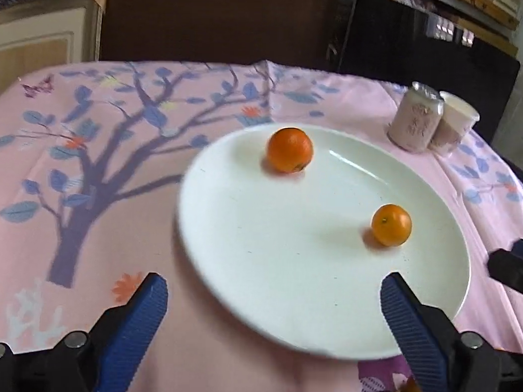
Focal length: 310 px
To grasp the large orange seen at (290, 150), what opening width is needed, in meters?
0.04 meters.
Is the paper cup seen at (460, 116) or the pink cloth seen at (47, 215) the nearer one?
The pink cloth.
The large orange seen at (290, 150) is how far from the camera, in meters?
0.29 meters.
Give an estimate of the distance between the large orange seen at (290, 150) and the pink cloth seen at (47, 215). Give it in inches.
9 inches.
